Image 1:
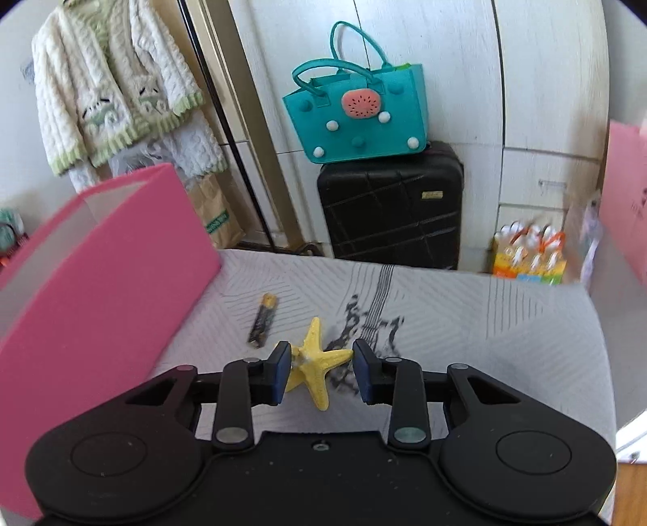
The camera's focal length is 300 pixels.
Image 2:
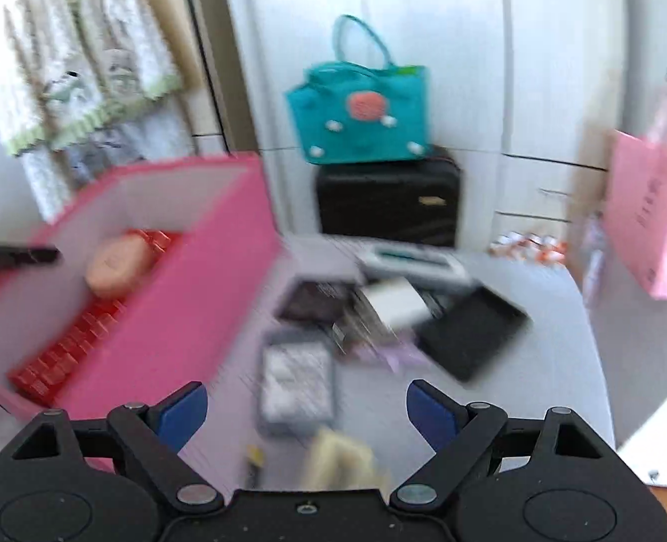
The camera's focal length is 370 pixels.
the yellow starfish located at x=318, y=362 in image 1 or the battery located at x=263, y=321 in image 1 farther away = the battery
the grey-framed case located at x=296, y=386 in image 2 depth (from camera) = 26.5 centimetres
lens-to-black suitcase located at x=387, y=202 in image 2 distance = 85.5 centimetres
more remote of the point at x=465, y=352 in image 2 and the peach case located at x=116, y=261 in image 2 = the peach case located at x=116, y=261 in image 2
